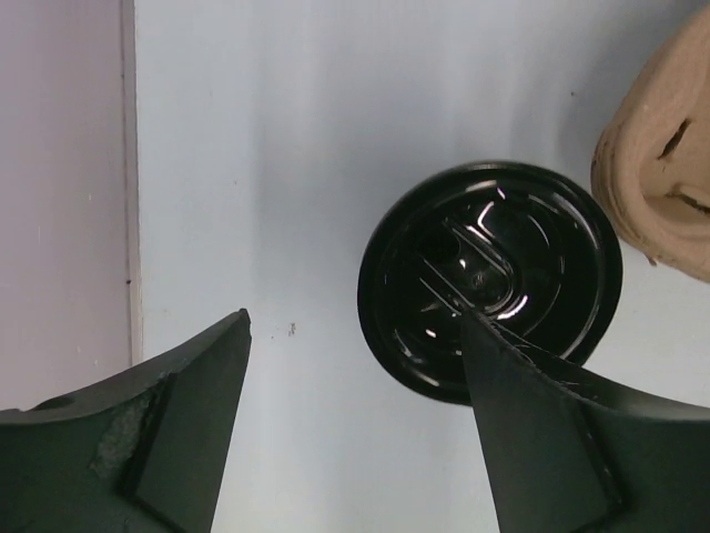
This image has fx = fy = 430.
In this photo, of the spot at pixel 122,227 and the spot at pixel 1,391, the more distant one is the spot at pixel 122,227.
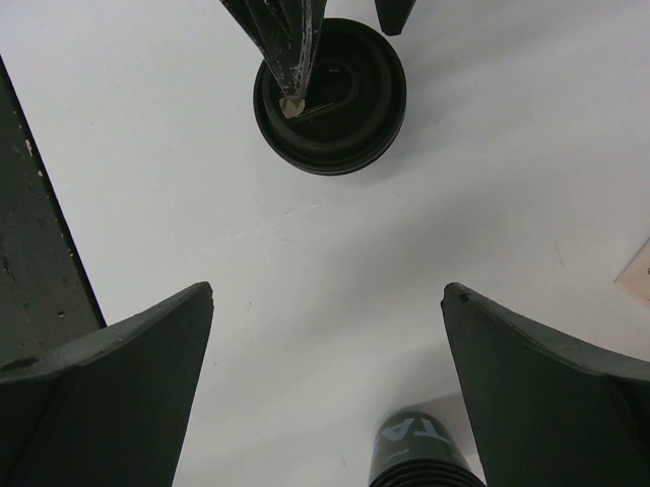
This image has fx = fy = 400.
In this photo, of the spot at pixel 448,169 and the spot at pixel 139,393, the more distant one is the spot at pixel 448,169.
